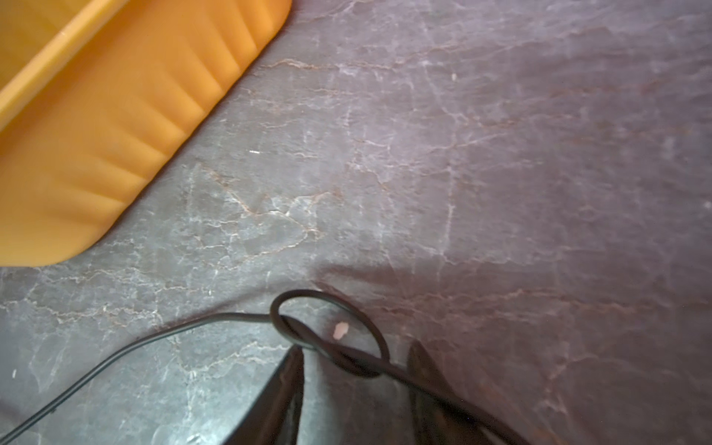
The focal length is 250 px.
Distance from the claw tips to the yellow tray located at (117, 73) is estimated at 0.139 m.
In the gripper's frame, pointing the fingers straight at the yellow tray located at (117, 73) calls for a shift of 0.092 m to the left and 0.090 m up.
